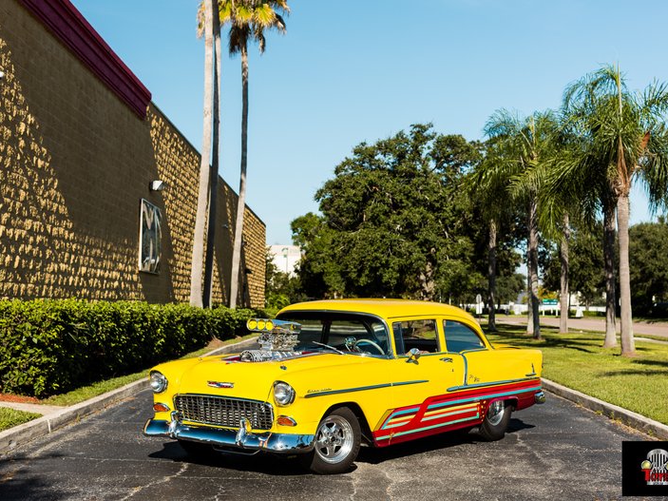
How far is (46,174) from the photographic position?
1527 centimetres

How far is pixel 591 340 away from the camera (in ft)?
97.4

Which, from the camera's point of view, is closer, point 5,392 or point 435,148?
point 5,392

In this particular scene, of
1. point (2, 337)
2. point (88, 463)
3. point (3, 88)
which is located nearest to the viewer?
point (88, 463)

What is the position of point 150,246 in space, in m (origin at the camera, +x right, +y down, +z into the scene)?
(-5.57, -0.12, 23.33)

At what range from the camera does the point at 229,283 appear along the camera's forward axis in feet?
137

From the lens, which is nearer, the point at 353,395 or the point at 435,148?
the point at 353,395

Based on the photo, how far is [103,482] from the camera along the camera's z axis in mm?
6582

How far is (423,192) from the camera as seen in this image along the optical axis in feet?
142

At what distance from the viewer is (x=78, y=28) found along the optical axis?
16846mm

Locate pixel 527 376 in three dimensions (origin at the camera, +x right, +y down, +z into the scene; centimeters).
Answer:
(235, 153, 936)

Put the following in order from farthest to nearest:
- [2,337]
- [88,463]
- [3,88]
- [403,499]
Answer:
[3,88] > [2,337] > [88,463] > [403,499]

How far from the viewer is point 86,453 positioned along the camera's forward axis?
7828mm

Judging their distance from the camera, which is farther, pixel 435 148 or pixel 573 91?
pixel 435 148

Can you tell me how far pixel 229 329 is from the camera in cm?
2786

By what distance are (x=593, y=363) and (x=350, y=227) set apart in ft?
91.6

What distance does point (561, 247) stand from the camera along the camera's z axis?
33393 millimetres

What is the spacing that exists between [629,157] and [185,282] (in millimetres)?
16472

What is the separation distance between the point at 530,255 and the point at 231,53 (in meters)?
16.7

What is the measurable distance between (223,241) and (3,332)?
29752 mm

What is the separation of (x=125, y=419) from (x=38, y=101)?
7.62 meters

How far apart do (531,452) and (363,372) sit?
2.41 m

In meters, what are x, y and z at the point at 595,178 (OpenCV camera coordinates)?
(7.39, -2.04, 21.83)
